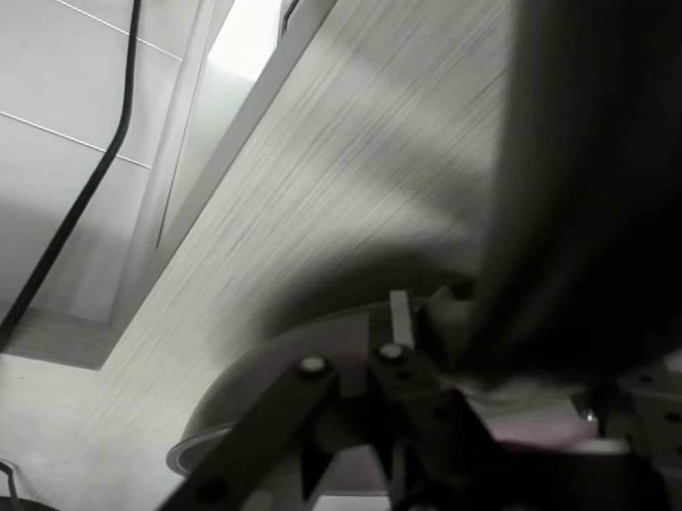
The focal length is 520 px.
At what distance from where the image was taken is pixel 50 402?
43.7 centimetres

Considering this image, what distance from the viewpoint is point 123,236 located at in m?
0.50

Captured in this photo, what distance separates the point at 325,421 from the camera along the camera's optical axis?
110 millimetres

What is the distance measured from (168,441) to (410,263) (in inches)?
14.26

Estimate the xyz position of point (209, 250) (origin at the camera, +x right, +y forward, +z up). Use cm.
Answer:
(-6.7, 27.6, 0.3)

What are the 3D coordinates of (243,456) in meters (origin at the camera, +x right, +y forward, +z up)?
(-0.016, 0.090, -0.034)

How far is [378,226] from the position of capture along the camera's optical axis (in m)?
0.26

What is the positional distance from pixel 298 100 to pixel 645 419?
0.16 m

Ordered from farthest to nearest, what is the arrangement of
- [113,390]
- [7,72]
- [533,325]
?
1. [7,72]
2. [113,390]
3. [533,325]

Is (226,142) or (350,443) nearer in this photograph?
(350,443)

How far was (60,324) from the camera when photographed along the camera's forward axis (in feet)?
1.29

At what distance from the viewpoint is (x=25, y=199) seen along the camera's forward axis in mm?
463

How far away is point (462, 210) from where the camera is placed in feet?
0.83

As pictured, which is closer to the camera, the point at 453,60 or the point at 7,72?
the point at 453,60

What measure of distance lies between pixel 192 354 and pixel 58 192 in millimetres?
222

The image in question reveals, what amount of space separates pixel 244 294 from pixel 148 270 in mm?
56

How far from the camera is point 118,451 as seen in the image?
0.55 meters

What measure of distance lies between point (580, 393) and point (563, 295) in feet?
0.14

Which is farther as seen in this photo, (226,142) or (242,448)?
(226,142)

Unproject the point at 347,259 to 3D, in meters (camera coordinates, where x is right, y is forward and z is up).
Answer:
(0.004, 0.286, -0.002)

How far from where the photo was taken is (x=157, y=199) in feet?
1.76

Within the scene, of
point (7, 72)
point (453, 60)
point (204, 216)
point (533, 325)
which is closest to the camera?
point (533, 325)

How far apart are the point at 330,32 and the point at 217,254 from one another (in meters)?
0.14
